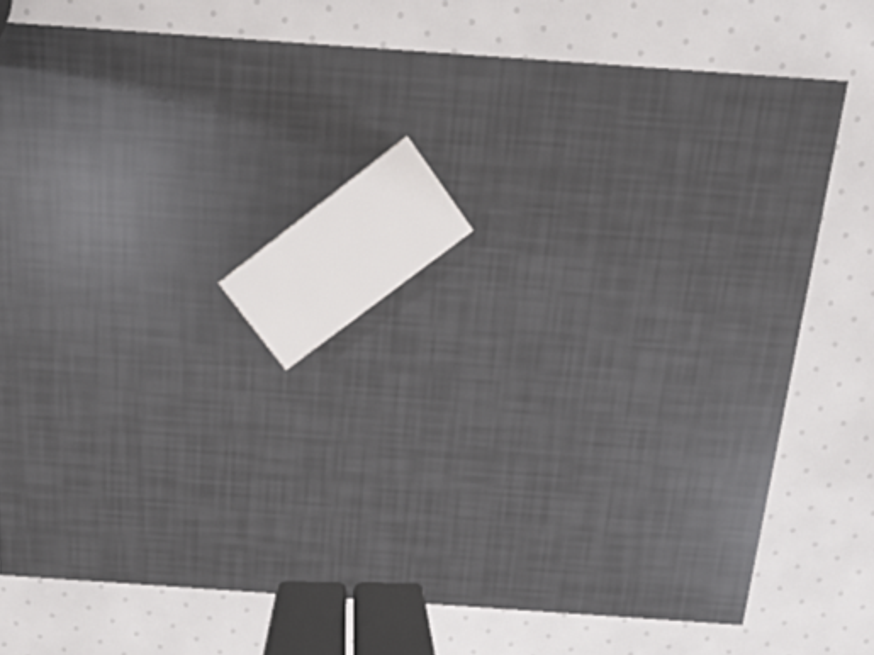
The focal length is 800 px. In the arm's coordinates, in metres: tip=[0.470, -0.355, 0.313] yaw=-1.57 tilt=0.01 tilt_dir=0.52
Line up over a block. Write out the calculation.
Block: pixel (347, 253)
Spot straight below the gripper: (356, 316)
Offset right in the image ~ -0.005 m
Offset up in the image ~ 0.033 m
Image right, in the arm's axes = (cos(yaw), sin(yaw)) = (cos(-1.57), sin(-1.57)) = (0.001, -1.000)
Image up, in the arm's axes = (-sin(yaw), cos(yaw)) = (1.000, 0.001)
Move = offset right * image right + offset up * image up = -0.005 * (0.001, -1.000) + 0.033 * (1.000, 0.001) = (0.033, 0.005) m
New position = tip + move = (0.470, -0.355) + (0.033, 0.005) = (0.503, -0.350) m
Distance to move = sqrt(0.033**2 + 0.005**2) = 0.033 m
Lined up before moving (within 0.02 m)? 0.033 >= 0.02, so no
